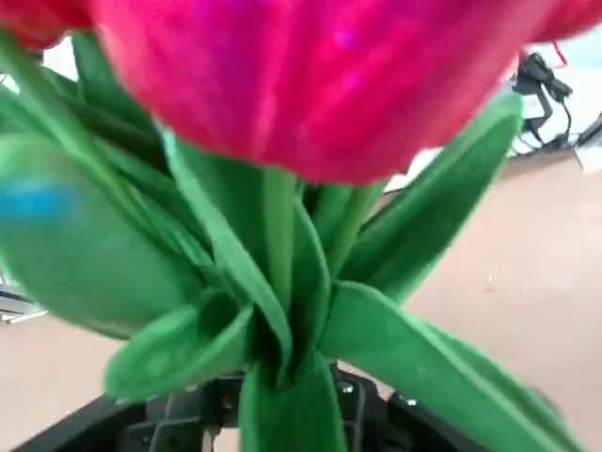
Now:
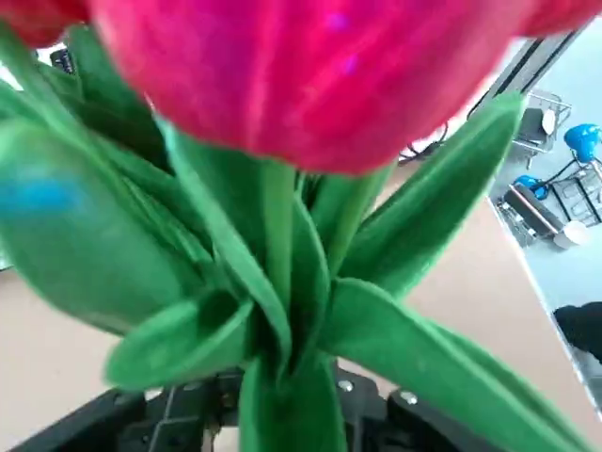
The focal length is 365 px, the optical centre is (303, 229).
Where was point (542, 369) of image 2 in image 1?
out of view
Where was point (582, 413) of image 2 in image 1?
out of view
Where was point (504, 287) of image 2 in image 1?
out of view
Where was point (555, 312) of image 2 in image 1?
out of view
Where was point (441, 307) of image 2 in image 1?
[583, 294]
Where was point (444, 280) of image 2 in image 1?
[582, 267]
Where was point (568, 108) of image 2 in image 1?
out of view
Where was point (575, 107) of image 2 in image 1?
out of view
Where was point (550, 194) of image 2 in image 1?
out of view
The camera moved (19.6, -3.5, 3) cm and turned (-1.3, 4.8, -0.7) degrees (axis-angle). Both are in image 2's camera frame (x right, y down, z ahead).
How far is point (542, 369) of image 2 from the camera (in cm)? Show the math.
Match in image 1: out of view, so can't triangulate
Estimated depth ~ 63.5 cm
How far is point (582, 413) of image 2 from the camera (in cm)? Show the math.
Match in image 1: out of view, so can't triangulate
Estimated depth ~ 61.0 cm
